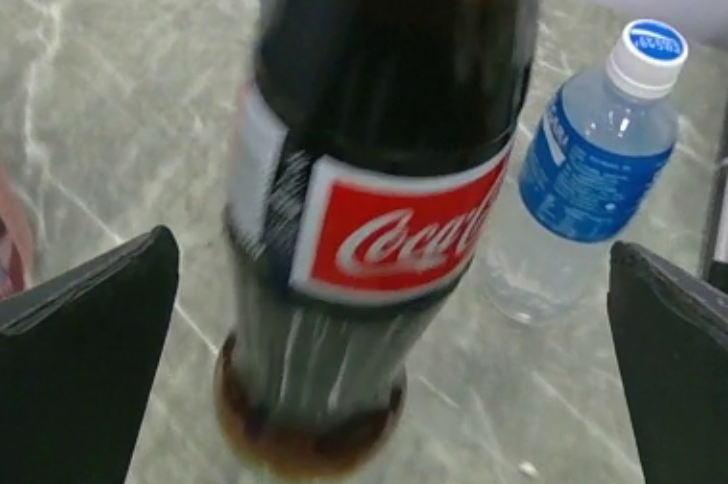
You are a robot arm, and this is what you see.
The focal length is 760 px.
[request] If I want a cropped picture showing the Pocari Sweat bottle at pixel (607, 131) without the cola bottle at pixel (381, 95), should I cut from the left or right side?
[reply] left
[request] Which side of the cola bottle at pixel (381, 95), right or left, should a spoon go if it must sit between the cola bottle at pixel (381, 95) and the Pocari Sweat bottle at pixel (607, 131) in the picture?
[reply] right
